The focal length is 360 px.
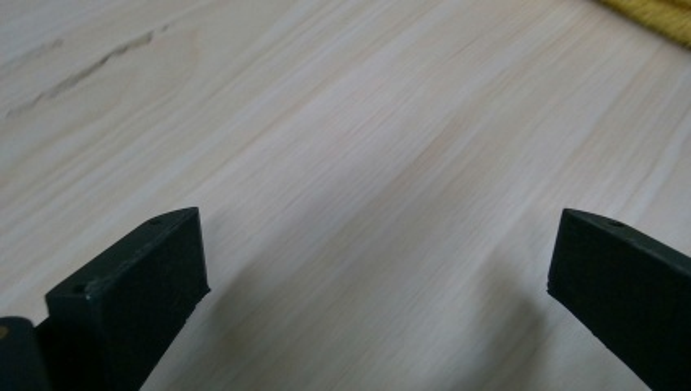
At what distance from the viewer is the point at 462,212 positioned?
0.383 ft

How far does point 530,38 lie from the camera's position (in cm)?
15.1

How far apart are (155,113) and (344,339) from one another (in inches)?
4.23

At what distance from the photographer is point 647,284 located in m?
0.064

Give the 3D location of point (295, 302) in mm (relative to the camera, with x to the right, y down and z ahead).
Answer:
(-15, 32, 105)

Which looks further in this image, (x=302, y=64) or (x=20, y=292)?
(x=302, y=64)

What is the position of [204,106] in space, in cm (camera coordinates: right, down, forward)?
(-5.4, -3.4, 13.5)

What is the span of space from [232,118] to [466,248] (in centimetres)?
9.5

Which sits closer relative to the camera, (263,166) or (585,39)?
(263,166)

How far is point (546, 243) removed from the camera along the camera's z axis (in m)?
0.112

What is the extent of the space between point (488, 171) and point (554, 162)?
2.5 cm

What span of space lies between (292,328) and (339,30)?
0.122 metres

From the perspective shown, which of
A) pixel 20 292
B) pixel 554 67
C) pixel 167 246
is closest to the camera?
pixel 167 246

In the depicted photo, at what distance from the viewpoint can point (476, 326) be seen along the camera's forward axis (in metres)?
0.102

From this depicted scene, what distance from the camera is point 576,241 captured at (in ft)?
0.264

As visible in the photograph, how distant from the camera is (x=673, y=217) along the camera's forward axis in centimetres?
11.5

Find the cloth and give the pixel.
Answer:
(651,13)

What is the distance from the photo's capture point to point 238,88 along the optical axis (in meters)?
0.139
